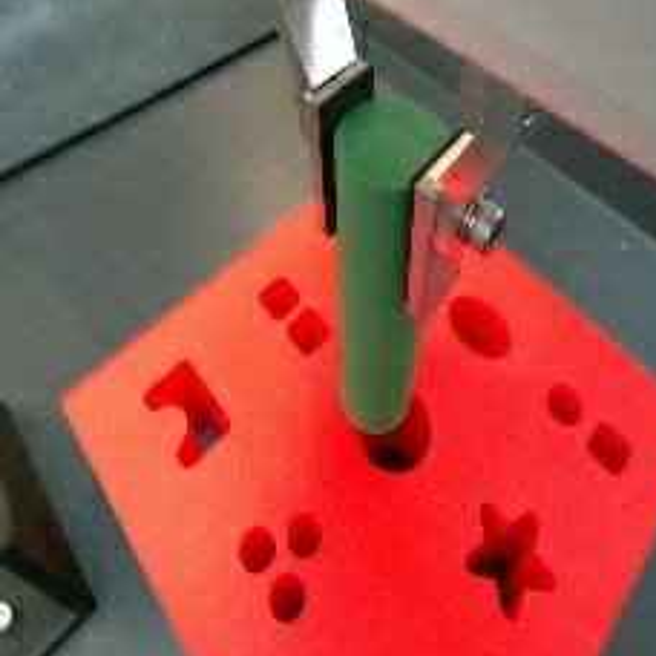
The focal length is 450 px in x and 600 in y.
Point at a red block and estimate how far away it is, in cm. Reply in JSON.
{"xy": [433, 602], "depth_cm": 18.1}
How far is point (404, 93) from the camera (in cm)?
43.8
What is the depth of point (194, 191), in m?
0.365
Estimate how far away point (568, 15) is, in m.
0.066
